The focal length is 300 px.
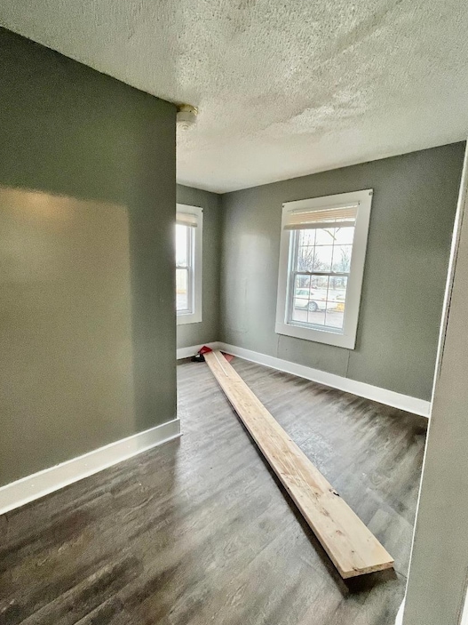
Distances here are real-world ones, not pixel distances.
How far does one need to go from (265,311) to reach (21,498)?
331 centimetres

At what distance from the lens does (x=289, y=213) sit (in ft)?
12.7

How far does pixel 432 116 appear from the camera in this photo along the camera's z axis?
2223 mm

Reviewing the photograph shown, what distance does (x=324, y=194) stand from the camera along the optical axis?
355 cm

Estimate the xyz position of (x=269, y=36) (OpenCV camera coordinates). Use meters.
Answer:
(0.17, -1.30, 1.50)

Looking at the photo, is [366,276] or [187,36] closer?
[187,36]

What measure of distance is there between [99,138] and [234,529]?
236 cm

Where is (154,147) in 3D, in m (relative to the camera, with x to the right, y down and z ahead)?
(-0.54, -1.11, 2.08)

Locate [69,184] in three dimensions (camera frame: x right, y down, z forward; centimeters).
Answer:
(-94, -72, 173)

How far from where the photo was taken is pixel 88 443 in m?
1.92

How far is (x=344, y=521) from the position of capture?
1.52m

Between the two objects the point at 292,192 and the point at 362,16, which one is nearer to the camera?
the point at 362,16

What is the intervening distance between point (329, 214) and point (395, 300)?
1.20 meters

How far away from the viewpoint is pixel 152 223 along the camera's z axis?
83.1 inches

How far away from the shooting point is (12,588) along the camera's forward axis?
1.19 m

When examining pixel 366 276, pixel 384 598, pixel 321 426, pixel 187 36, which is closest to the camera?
pixel 384 598

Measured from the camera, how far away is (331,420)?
2729 millimetres

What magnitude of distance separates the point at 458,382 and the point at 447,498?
387 mm

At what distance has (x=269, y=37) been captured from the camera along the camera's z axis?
151 cm

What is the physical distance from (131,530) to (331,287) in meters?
3.08

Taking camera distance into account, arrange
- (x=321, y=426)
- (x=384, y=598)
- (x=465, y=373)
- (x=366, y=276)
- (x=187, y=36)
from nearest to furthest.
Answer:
1. (x=465, y=373)
2. (x=384, y=598)
3. (x=187, y=36)
4. (x=321, y=426)
5. (x=366, y=276)

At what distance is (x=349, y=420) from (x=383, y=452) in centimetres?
49

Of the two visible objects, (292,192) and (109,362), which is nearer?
(109,362)
